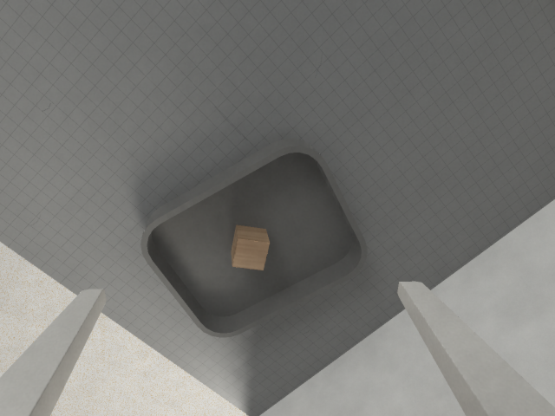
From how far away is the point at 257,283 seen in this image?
394mm

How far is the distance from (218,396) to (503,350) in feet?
4.288

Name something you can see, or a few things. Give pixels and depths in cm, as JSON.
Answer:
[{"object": "cube", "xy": [250, 247], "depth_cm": 34.3}]

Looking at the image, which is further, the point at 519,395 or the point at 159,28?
the point at 159,28

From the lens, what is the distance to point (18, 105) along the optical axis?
0.975 ft

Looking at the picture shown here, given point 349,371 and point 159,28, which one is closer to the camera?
point 159,28

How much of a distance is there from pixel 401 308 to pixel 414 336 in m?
0.037

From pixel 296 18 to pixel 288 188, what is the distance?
0.463 ft

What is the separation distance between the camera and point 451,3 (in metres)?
0.323

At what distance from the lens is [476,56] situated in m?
0.343

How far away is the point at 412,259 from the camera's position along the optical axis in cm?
41.4

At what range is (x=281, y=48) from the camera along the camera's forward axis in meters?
0.314

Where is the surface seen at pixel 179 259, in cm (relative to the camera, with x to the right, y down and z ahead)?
(-9.6, 5.0, 37.0)

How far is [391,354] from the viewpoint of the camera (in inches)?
16.12

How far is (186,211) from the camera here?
35.2 centimetres

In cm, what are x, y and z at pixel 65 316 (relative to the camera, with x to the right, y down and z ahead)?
(-5.8, 3.0, 10.1)

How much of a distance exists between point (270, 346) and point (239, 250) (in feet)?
0.485
